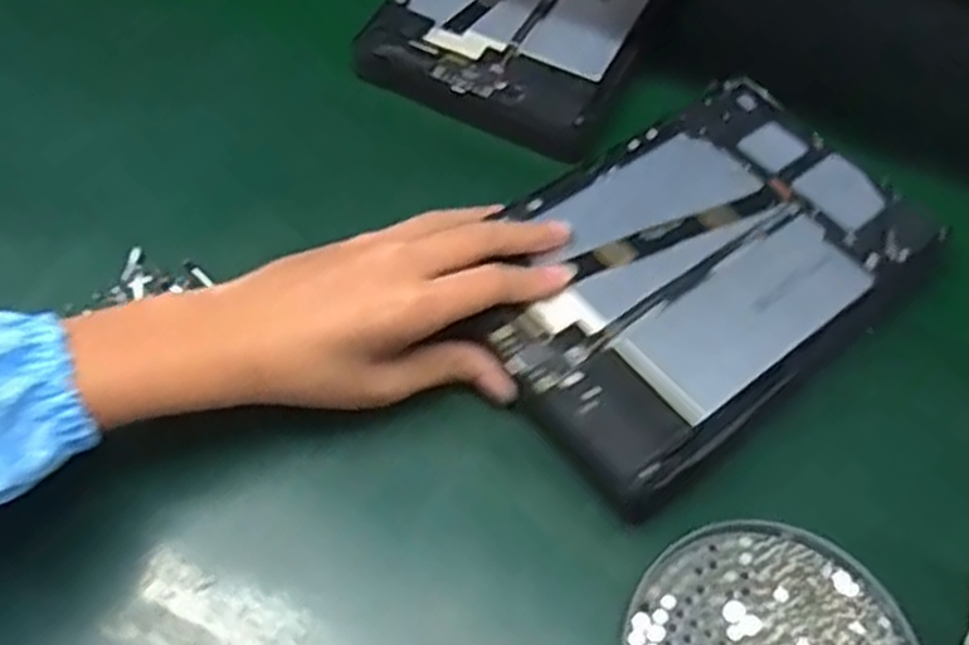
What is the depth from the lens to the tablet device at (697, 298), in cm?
46.6
